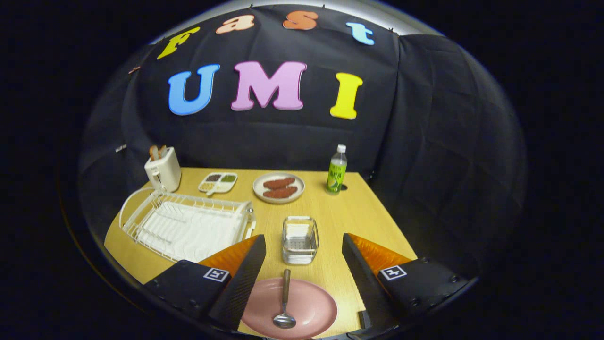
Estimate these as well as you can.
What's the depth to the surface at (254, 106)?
I'd estimate 60.3 cm.

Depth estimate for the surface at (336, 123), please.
Roughly 72.8 cm from the viewpoint.

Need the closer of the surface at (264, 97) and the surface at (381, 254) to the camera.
The surface at (381, 254) is closer.

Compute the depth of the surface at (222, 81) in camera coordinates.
Looks like 49.7 cm.

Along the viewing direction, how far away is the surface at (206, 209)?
Around 42.6 cm.

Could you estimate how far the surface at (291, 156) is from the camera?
About 77.5 cm.

